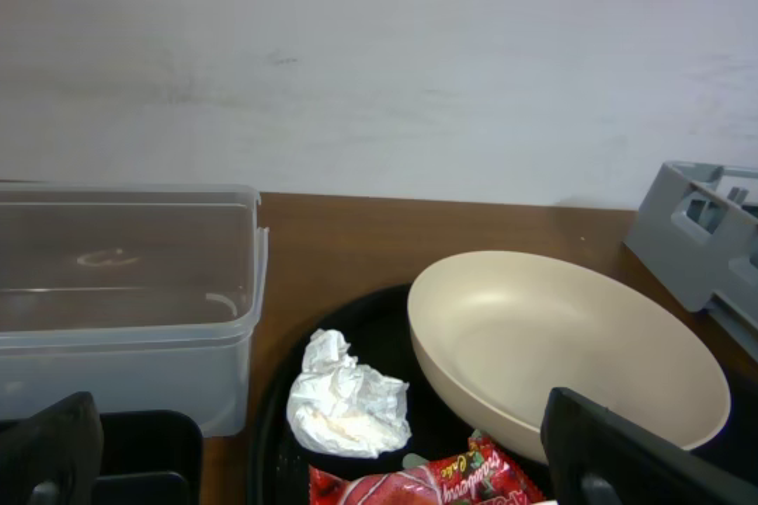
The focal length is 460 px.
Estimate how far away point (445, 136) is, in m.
0.598
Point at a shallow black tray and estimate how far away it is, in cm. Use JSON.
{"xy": [369, 320], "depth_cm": 38.9}
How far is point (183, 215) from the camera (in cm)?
37.6
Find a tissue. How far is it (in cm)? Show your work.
Position in the image: (347, 421)
Opposite edges: (297, 380), (406, 421)
Size in the image = sqrt((406 - 297)^2 + (421 - 380)^2) = 116 px
Physical size: about 7.7 cm
Distance from the camera = focal length * physical size / size in the image = 460 * 7.7 / 116 = 30.5 cm
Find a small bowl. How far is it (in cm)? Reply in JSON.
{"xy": [528, 324], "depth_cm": 39.3}
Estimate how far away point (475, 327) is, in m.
0.376
